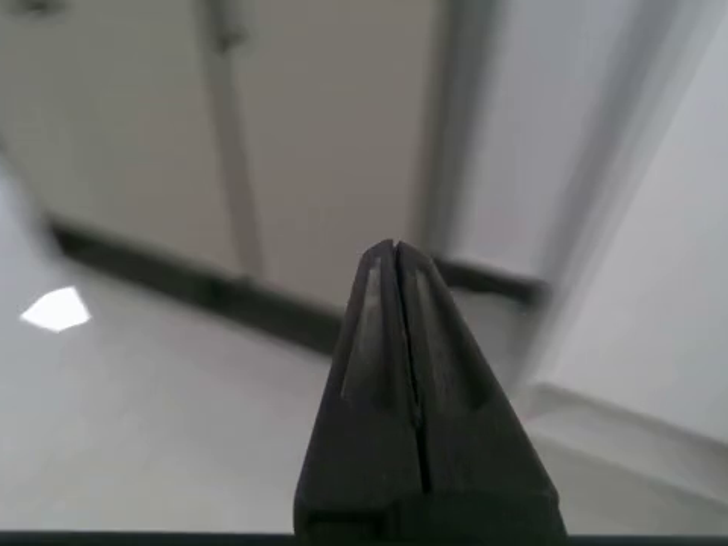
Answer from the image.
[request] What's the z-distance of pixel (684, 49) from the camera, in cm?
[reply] 26.0 centimetres
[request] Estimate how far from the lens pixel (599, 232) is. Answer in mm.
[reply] 336 millimetres
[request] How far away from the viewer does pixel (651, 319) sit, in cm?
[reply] 37.4 centimetres
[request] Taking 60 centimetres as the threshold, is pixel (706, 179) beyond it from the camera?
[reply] nope
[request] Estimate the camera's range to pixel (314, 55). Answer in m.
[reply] 0.324 metres
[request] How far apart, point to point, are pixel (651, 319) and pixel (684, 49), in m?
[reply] 0.195 metres
